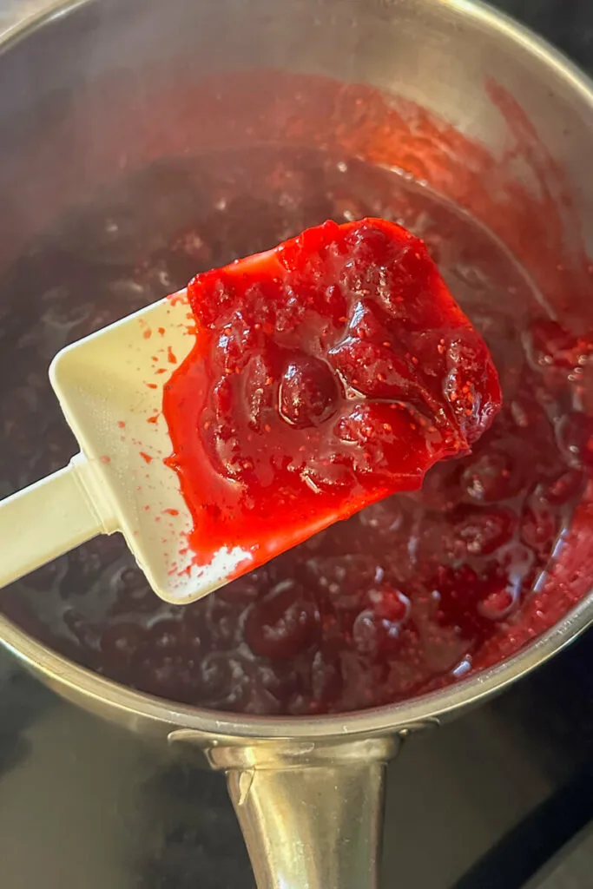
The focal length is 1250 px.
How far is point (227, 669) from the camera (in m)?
0.280
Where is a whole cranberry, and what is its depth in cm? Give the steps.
Position in the image: (282, 622)
Edges: (255, 654), (305, 594)
Apparent size = sqrt((305 - 255)**2 + (654 - 594)**2) = 78 px
Physical size ~ 1.8 cm
Distance = focal length * physical size / apparent size = 1250 * 1.8 / 78 = 28.8 cm
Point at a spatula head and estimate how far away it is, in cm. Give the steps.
Position in the image: (286, 418)
Edges: (101, 483), (459, 312)
Apparent size = sqrt((459 - 101)**2 + (483 - 312)**2) = 397 px
Physical size ~ 7.9 cm
Distance = focal length * physical size / apparent size = 1250 * 7.9 / 397 = 24.9 cm
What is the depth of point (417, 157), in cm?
34.0
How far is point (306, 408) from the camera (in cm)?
24.3
